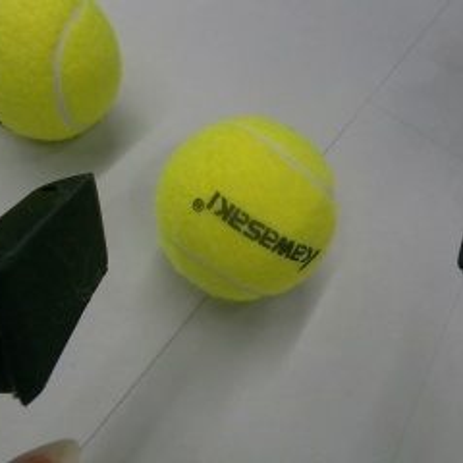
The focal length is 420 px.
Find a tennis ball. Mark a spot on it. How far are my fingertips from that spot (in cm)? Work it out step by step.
Where the fingertips would meet: at (275, 213), depth ≈ 10.8 cm
Tennis ball: at (244, 201), depth ≈ 12.6 cm
Ahead = object depth - fingertip depth = 12.6 - 10.8 = 1.8 cm
Right of the fingertips ≈ -0.8 cm
Down from the fingertips ≈ -0.4 cm
Total distance = √(ahead² + right² + down²) = √(1.8² + (-0.8)² + (-0.4)²) = 2.0 cm
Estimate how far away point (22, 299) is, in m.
0.07
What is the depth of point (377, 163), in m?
0.23
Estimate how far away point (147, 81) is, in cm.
22.6
